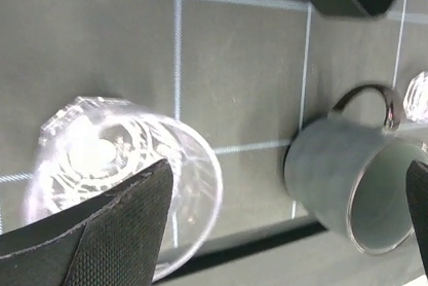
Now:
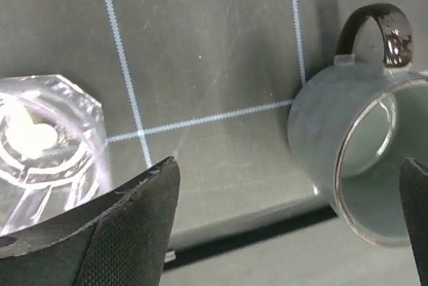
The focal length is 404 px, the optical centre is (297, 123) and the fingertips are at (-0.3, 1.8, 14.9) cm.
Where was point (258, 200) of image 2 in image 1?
[251, 220]
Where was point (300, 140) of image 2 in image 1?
[305, 172]
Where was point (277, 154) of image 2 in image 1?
[272, 183]
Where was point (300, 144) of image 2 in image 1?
[305, 176]
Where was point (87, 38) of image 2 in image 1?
[155, 74]
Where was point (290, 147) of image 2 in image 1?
[286, 178]
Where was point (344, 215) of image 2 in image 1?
[350, 230]
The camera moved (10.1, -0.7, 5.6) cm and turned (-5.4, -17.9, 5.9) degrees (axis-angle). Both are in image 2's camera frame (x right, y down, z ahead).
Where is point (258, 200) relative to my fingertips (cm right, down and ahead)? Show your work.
Same point in image 1: (251, 220)
Lens distortion: small
Without the rotation = (251, 220) rotated by (5.4, 17.9, -5.9) degrees = (386, 179)
Shift in x = 386 − 258 = 128 px
Pixels from centre = 386 − 297 = 89 px
Depth = (focal length × move right − pixels from centre × move ahead) / shift = (404 × 10.1 − 89 × 5.6) / 128 = (4080.4 − 498.4) / 128 = 3582 / 128 = 28.0 cm
Right of the camera = (x − centre x) × depth / focal length = (258 − 297) × 28.0 / 404 = -2.7 cm
Down from the camera = (y − centre y) × depth / focal length = (200 − 123) × 28.0 / 404 = 5.3 cm
From the fingertips = (right, down, depth) − fingertips = (-2.7, 5.3, 28.0) − (-0.3, 1.8, 14.9) = (-2.4, 3.5, 13.1) cm
Between the fingers? no
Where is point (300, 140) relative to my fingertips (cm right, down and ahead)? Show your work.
Same point in image 1: (305, 172)
Lens distortion: small
Without the rotation = (305, 172) rotated by (5.4, 17.9, -5.9) degrees = (439, 127)
Shift in x = 439 − 300 = 139 px
Pixels from centre = 439 − 297 = 142 px
Depth = (focal length × move right − pixels from centre × move ahead) / shift = (404 × 10.1 − 142 × 5.6) / 139 = (4080.4 − 795.2) / 139 = 3285.2 / 139 = 23.6 cm
Right of the camera = (x − centre x) × depth / focal length = (300 − 297) × 23.6 / 404 = 0.2 cm
Down from the camera = (y − centre y) × depth / focal length = (140 − 123) × 23.6 / 404 = 1.0 cm
From the fingertips = (right, down, depth) − fingertips = (0.2, 1.0, 23.6) − (-0.3, 1.8, 14.9) = (0.5, -0.8, 8.7) cm
Between the fingers? no
